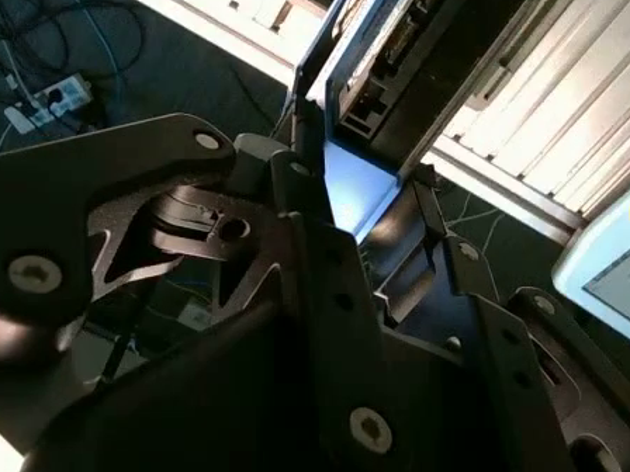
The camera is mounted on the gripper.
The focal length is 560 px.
Q: How far do you reckon pixel <578, 295> is from pixel <449, 280>?
[1] 53.7 cm
[2] 90.8 cm
A: 1
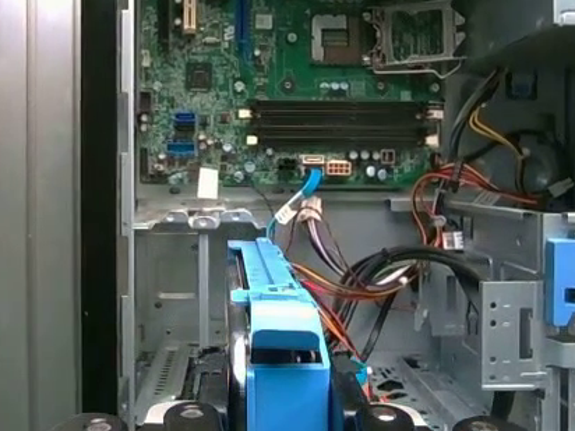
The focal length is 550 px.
Q: How far do you reckon pixel <62, 14> is from pixel <472, 274>?
[1] 37.1 cm
[2] 21.7 cm
[3] 7.5 cm
[4] 12.8 cm
A: 1
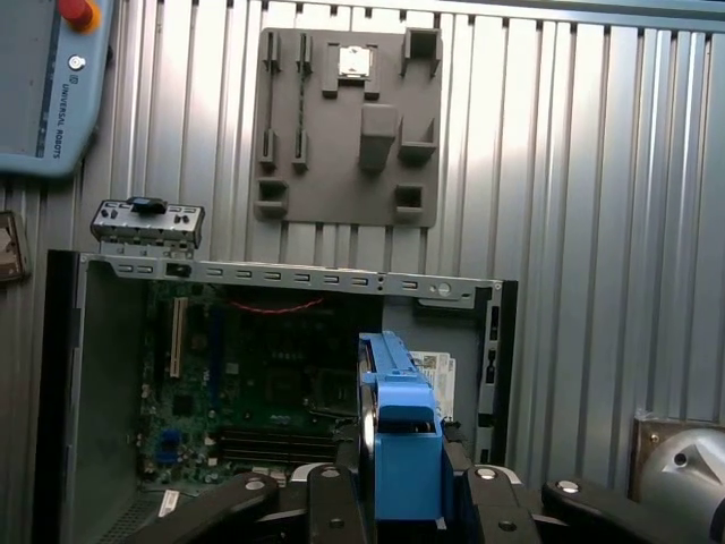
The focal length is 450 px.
Q: How far do you reckon pixel <51, 37> is from pixel <602, 350>?
[1] 70.3 cm
[2] 129.1 cm
A: 1
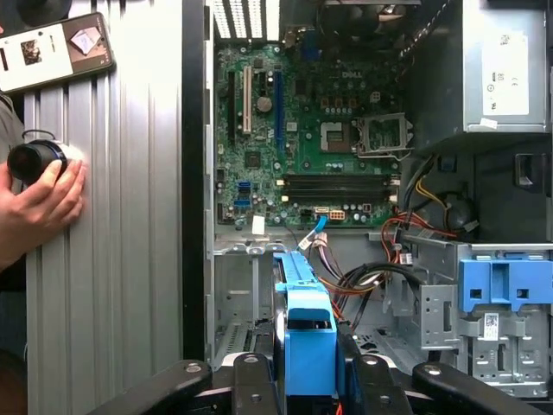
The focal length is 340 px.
Q: How far do you reckon pixel <163, 304> is from pixel <484, 298>?
[1] 167.8 cm
[2] 18.4 cm
[3] 80.4 cm
[4] 38.5 cm
A: 4
